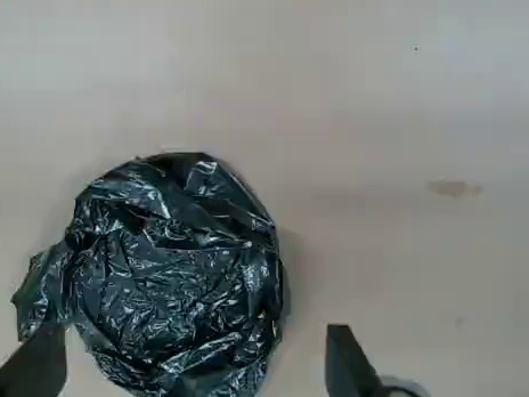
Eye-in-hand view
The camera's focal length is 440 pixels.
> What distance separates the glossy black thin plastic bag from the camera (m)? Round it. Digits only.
0.62
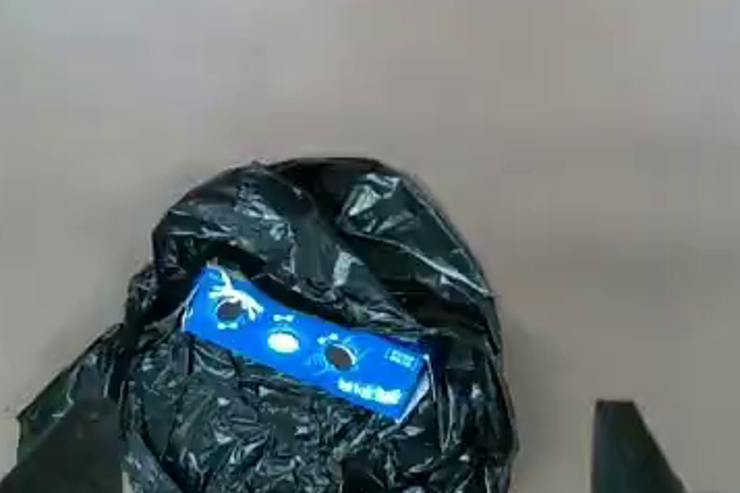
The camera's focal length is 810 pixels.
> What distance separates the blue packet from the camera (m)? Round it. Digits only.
0.58
